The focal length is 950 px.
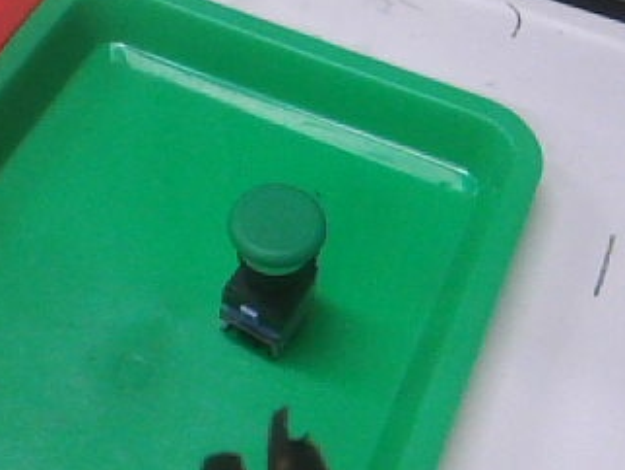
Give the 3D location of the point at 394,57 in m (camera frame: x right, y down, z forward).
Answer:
(0.044, -0.096, 0.524)

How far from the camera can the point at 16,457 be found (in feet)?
1.214

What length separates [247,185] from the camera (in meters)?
0.461

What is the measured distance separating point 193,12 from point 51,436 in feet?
0.738

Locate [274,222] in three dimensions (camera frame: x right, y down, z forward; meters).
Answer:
(-0.014, -0.005, 0.359)

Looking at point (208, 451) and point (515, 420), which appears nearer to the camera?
point (208, 451)

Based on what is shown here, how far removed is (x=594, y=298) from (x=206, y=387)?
184 millimetres

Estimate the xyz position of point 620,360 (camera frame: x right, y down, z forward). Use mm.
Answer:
(134, 55, 430)

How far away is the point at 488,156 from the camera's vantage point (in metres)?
0.468

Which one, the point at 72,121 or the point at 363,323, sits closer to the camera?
the point at 363,323

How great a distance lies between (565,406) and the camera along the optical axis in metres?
0.414

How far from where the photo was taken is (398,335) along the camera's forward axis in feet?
1.386

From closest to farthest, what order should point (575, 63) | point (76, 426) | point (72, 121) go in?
point (76, 426) → point (72, 121) → point (575, 63)

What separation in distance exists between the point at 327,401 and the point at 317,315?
1.64 inches

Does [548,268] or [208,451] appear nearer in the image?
[208,451]

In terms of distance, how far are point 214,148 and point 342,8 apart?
12.7 centimetres

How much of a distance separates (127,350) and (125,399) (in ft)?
0.074

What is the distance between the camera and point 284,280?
0.368 meters

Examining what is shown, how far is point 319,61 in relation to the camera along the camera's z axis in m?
0.475

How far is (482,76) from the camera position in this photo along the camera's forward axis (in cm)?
52.2

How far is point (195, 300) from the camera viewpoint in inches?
16.58

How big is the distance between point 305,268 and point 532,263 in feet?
0.439

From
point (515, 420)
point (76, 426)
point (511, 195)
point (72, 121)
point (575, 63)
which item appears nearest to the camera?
point (76, 426)
